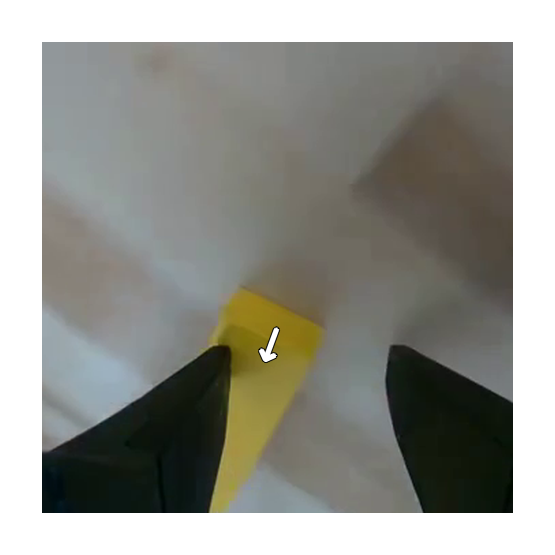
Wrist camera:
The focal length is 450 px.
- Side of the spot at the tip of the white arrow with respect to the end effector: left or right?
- Should be left.
